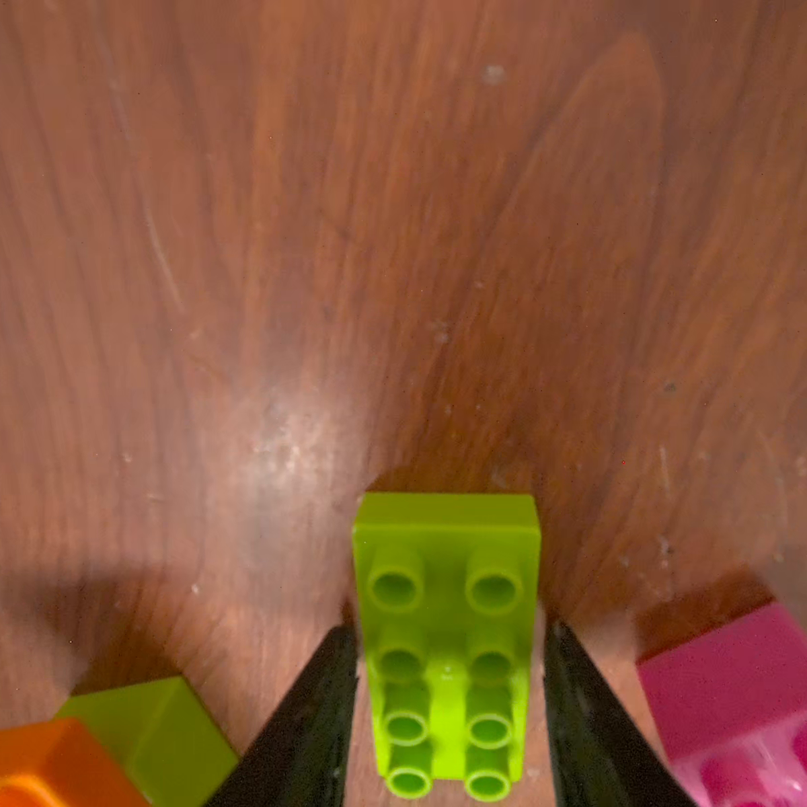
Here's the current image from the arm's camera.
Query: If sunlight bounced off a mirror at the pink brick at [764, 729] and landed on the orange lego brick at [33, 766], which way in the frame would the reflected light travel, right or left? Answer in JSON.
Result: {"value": "left"}
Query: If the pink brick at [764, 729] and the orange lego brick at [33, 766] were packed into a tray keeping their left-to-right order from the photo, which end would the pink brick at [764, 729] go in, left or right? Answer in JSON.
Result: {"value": "right"}
